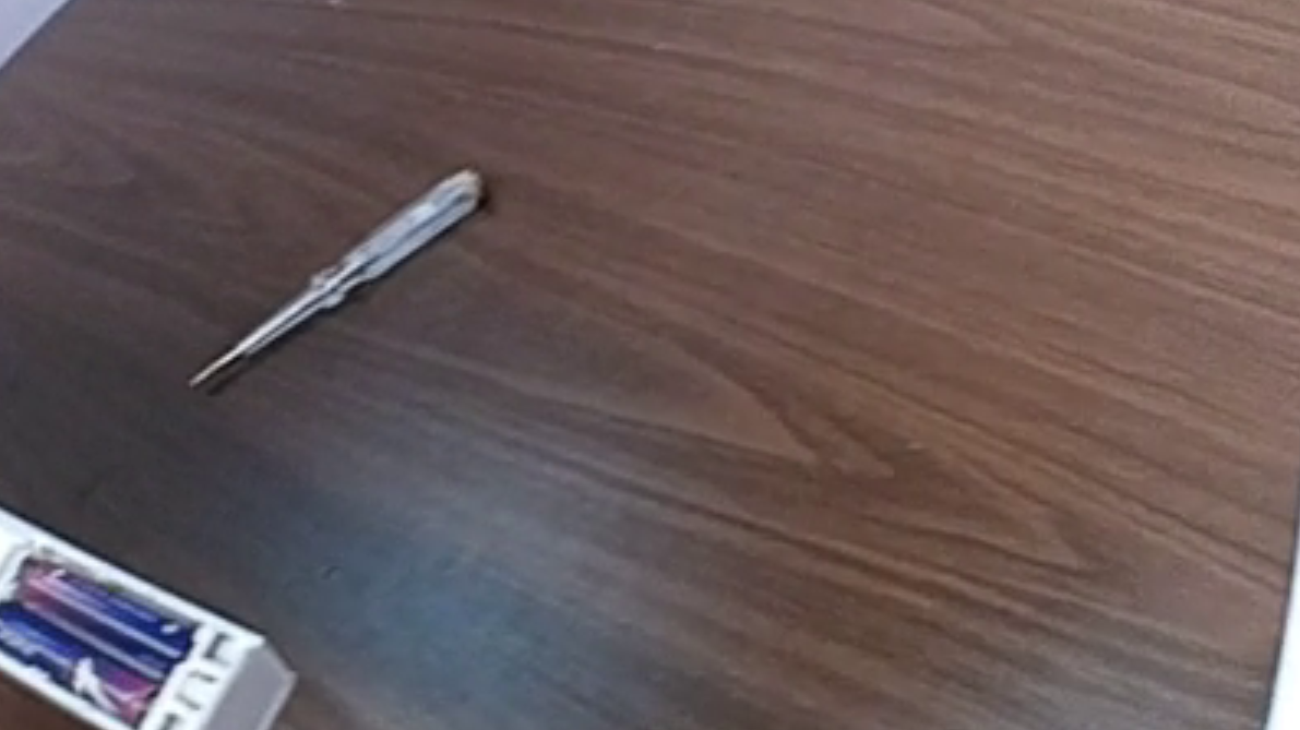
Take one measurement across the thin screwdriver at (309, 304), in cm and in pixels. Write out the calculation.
Physical span ≈ 13.4 cm
Endpoints: (194, 388), (480, 180)
Span in pixels = √((480 − 194)² + (388 − 180)²) = 354 px
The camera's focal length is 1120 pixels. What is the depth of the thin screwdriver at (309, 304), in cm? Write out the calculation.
Distance = focal length × physical span / span in pixels = 1120 × 13.4 / 354 = 42.4 cm
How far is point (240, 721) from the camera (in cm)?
19.7
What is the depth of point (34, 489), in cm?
42.3
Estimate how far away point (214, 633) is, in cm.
19.7
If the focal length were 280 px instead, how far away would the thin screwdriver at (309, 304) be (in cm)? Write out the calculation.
Distance = focal length × physical span / span in pixels = 280 × 13.4 / 354 = 10.6 cm
